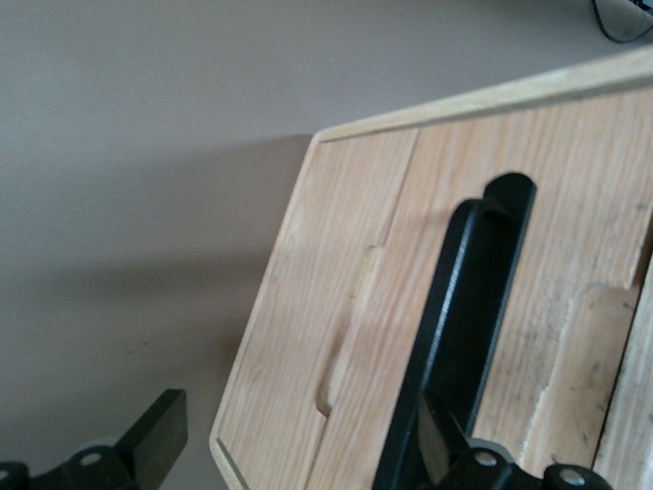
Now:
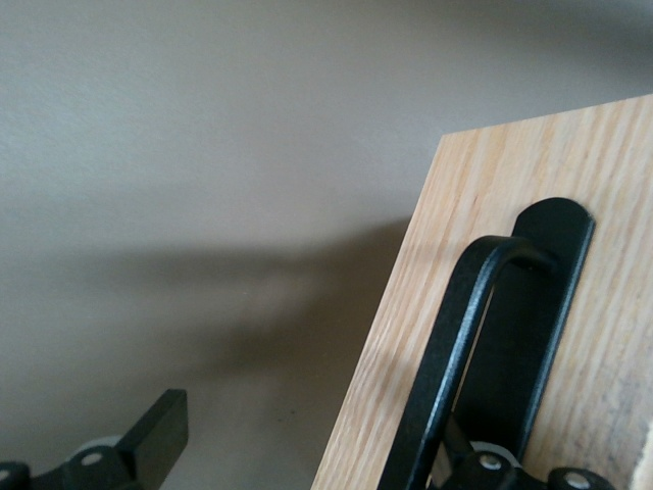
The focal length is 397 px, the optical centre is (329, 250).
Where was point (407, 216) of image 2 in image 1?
[270, 137]
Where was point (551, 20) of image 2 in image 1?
out of view
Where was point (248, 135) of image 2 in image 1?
[56, 25]
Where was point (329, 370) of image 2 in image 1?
[187, 300]
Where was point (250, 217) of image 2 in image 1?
[70, 124]
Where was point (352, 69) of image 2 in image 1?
out of view
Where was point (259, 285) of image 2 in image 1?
[89, 202]
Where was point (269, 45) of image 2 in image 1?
out of view
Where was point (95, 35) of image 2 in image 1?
out of view
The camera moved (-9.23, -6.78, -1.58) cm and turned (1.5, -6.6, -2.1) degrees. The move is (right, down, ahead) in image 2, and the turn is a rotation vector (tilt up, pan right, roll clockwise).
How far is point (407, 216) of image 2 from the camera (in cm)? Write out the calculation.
Same point in image 1: (270, 137)
Lens distortion: small
Corrected for the turn = (270, 137) rotated by (-1.5, 6.6, 2.1) degrees = (320, 148)
Shift in x = 320 - 407 = -87 px
Pixels from centre = 320 - 329 = -9 px
Depth = (focal length * move right - pixels from centre * move ahead) / shift = (397 * (-9.23) - (-9) * (-1.58)) / (-87) = (-3664.31 - 14.22) / (-87) = -3678.53 / (-87) = 42.3 cm
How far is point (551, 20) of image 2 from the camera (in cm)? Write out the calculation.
Same point in image 1: out of view, so can't triangulate
Estimated depth: about 47.1 cm
